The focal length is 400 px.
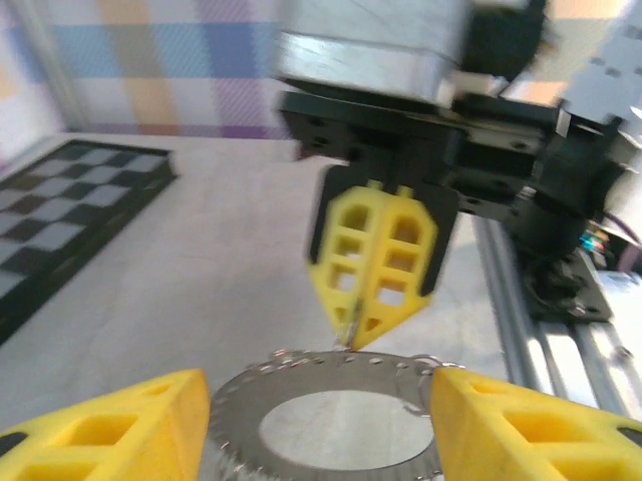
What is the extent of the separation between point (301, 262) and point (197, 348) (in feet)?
0.462

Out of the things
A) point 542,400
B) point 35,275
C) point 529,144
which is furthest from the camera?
point 35,275

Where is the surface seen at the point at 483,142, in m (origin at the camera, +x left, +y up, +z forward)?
(-0.063, 0.037, 0.147)

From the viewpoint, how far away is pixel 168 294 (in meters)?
0.402

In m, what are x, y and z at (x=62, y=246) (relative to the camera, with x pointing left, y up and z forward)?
(0.262, -0.004, 0.405)

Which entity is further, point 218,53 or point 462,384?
point 218,53

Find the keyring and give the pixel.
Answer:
(331,376)

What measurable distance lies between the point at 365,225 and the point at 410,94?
7.5 cm

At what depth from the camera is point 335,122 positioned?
145 millimetres

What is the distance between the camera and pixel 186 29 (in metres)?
0.650

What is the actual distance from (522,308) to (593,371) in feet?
0.243

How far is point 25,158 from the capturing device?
65.3cm

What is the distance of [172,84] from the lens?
71.5cm

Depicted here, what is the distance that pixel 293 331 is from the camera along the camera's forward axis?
36.1 cm

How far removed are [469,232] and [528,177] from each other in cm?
32.0

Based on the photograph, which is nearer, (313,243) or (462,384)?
(462,384)

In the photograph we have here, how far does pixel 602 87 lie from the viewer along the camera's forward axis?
1.011 ft

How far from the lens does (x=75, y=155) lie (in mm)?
558
